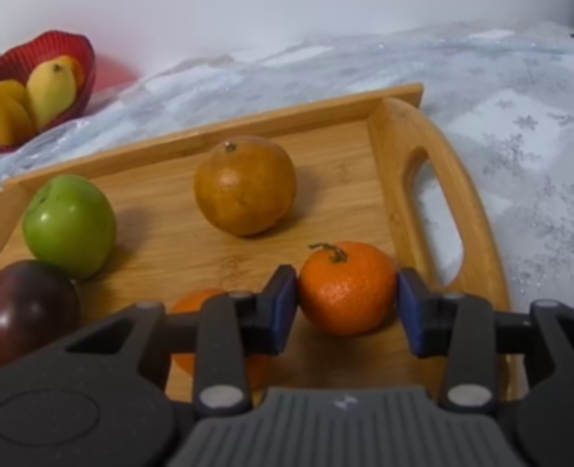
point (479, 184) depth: 223 mm.
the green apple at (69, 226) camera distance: 210 mm.
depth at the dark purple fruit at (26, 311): 174 mm.
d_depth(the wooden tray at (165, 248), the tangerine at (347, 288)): 113 mm.
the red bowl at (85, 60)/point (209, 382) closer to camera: Point (209, 382).
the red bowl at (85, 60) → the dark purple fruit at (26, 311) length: 461 mm.
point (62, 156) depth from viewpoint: 410 mm.
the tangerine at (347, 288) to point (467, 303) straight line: 45 mm.
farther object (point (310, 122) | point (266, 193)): Point (310, 122).
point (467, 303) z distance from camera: 93 mm.
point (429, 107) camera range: 302 mm.
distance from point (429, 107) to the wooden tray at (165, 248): 217 mm.
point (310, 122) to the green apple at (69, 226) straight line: 175 mm.
